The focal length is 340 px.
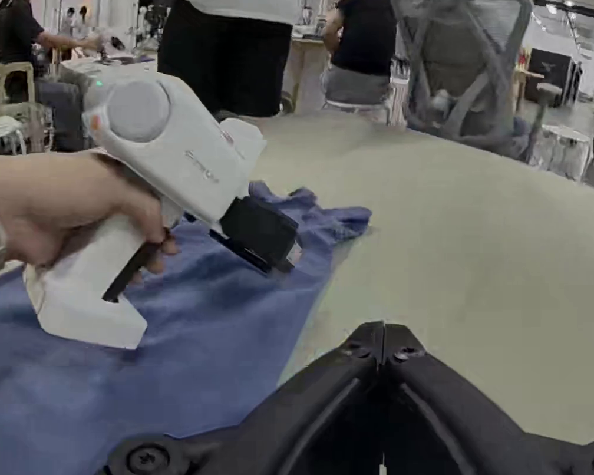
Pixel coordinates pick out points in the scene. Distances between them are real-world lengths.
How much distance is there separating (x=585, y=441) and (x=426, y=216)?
0.410 m

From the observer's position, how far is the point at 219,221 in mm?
268

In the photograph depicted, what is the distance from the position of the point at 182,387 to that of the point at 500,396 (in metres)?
0.272

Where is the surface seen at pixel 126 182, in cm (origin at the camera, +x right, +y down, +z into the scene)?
(-11.6, -3.1, 21.0)

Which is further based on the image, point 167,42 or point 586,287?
point 167,42

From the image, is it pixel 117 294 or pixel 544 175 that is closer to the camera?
pixel 117 294

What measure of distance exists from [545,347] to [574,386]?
2.24 inches

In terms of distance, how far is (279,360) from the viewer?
0.295m

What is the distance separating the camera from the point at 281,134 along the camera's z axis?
91.1 cm

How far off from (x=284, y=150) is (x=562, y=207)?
65.0cm

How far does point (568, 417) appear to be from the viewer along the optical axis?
20.4cm

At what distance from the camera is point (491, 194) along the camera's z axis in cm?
59.8

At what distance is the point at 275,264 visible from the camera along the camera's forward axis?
0.283 metres

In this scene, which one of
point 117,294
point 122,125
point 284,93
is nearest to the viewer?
point 122,125

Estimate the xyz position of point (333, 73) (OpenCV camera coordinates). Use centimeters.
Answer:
(14.7, -77.7, 147.4)

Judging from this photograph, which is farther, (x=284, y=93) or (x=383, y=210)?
(x=284, y=93)

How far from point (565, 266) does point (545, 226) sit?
131 millimetres

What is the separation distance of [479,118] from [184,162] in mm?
1099

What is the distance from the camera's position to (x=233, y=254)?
1.280 feet

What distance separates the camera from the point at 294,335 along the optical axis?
0.320m

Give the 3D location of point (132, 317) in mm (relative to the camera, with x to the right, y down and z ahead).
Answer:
(-128, 64, 241)

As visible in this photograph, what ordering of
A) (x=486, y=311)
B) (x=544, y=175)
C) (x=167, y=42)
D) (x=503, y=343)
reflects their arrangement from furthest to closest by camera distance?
(x=167, y=42)
(x=544, y=175)
(x=486, y=311)
(x=503, y=343)

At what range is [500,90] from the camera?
0.883 m
